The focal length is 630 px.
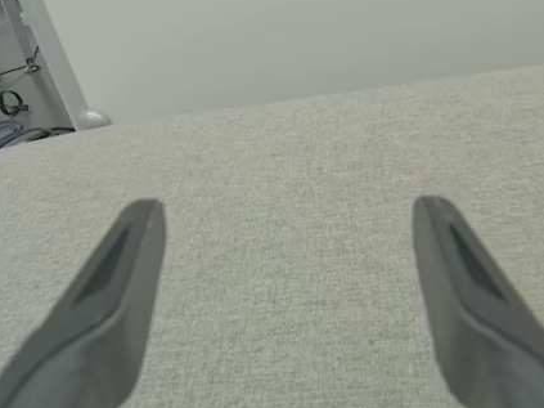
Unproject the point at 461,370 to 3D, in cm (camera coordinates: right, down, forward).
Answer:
(2.5, 2.2, 8.5)

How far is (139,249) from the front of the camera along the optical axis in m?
0.092

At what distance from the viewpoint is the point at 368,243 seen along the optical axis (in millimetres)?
274

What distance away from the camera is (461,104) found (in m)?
0.362

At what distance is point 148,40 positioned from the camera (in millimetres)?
667

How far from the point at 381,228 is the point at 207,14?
428 mm

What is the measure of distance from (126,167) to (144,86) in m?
0.349

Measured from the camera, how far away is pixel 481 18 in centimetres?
59.4

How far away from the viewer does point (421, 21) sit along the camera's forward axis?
60.5 centimetres

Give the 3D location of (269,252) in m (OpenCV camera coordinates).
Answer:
(-0.001, 0.022, 0.282)

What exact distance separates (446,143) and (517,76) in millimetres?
105

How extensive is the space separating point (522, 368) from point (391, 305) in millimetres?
171

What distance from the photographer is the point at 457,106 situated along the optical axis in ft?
1.179

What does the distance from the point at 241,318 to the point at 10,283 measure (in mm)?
129

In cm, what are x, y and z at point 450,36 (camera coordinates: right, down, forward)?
(17.5, -16.5, 60.9)

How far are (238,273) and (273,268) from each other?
1.6 centimetres

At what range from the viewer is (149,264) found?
0.095m

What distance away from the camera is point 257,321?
25.2 cm
